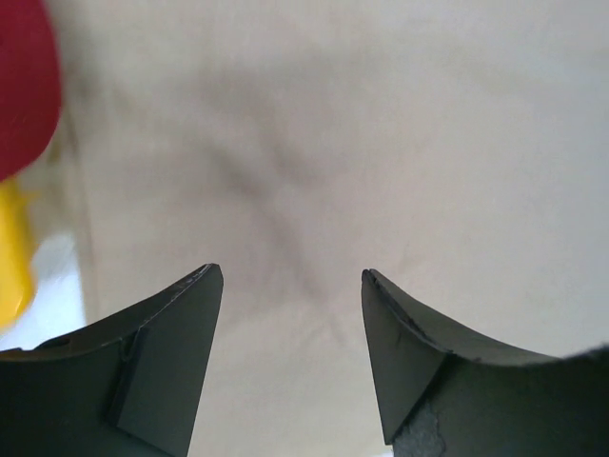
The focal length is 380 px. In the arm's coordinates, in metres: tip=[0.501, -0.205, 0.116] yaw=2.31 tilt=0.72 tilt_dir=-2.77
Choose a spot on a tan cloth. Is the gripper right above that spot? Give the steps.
Tan cloth: pixel (295, 143)
Where the gripper would land: (252, 227)
Error right in the picture ≈ 0.028 m
Error up in the picture ≈ 0.053 m
Picture right, in the arm's axes = (cos(yaw), sin(yaw)) = (cos(2.31), sin(2.31)) = (-0.674, 0.739)
Picture up, in the arm's axes = (-sin(yaw), cos(yaw)) = (-0.739, -0.674)
Move = error right × picture right + error up × picture up = 0.028 × (-0.674, 0.739) + 0.053 × (-0.739, -0.674) = (-0.058, -0.015) m
Goal = tip + move = (0.501, -0.205) + (-0.058, -0.015) = (0.443, -0.220) m
Length of the move = √((-0.058)² + (-0.015)²) = 0.060 m
Lined up (within 0.02 m)? 0.060 ≥ 0.02, so no
